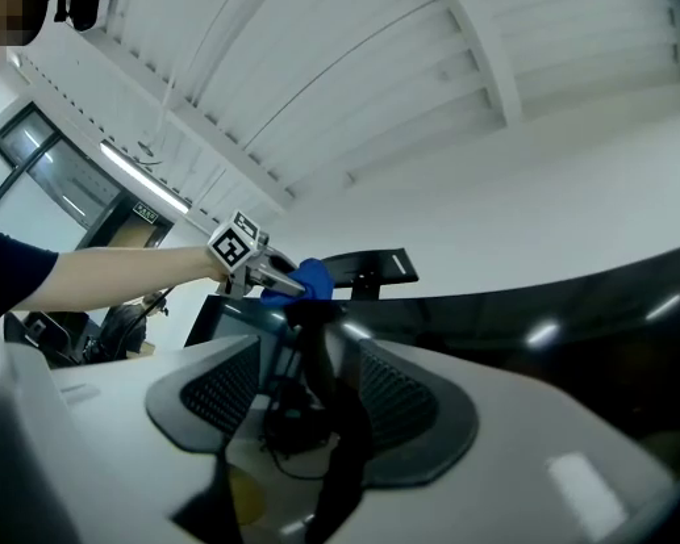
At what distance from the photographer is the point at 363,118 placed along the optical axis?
105.3 cm

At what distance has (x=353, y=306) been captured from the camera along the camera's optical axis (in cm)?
31.4

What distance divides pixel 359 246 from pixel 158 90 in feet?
6.270

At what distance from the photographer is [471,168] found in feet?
2.681

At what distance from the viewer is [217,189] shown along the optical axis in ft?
6.240

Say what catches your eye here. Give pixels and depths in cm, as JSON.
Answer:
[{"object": "cloth", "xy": [311, 280], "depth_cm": 38.5}]

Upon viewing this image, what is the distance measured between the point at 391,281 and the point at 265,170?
163.9cm

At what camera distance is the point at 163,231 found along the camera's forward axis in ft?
7.526

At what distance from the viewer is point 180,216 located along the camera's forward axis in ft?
7.218

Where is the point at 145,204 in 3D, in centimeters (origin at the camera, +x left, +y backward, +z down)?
(269.2, -187.5, -88.2)

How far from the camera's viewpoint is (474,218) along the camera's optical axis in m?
0.724

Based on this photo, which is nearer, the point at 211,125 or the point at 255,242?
the point at 255,242

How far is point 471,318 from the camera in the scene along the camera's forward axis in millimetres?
219

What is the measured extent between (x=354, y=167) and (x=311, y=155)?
35.3 cm

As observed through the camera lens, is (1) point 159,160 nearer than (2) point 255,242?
No

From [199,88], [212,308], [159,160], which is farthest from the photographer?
[159,160]

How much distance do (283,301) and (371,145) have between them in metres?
1.300

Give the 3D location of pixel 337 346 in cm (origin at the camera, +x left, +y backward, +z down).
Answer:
(0.2, -29.5, 11.2)
